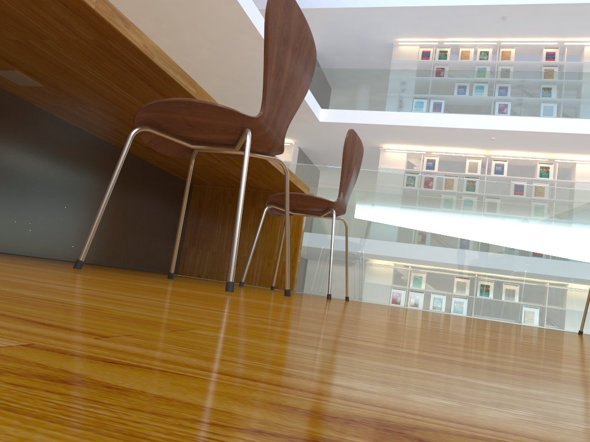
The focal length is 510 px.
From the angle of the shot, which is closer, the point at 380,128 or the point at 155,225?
the point at 155,225

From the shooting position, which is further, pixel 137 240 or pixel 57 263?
pixel 137 240

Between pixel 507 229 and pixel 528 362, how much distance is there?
2676 mm

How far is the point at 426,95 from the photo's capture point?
26.5 ft

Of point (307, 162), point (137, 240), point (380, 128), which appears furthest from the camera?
point (307, 162)

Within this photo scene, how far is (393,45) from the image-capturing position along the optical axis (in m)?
9.63

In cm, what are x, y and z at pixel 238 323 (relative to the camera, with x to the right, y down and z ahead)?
(-4, 6, 32)

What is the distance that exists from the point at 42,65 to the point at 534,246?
248 centimetres

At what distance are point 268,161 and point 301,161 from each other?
26.4 ft

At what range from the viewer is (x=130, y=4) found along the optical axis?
5.95 meters

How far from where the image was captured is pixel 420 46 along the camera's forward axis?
30.9 ft

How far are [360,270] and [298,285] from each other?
37cm

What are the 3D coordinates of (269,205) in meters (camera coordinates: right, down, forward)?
(-0.11, -0.06, 2.13)

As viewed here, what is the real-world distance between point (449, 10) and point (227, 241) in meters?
6.93

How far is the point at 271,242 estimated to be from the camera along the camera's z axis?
116 inches

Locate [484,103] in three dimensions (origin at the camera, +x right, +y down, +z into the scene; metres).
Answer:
(2.90, -1.79, 7.81)

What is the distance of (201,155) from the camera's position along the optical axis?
7.62ft

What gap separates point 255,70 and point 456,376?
7154mm

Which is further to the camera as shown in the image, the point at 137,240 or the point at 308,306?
the point at 137,240

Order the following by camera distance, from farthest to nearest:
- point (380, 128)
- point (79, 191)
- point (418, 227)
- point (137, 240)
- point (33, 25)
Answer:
1. point (380, 128)
2. point (418, 227)
3. point (137, 240)
4. point (79, 191)
5. point (33, 25)

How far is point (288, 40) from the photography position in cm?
120

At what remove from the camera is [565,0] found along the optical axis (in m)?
7.63

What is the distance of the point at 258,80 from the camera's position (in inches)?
287
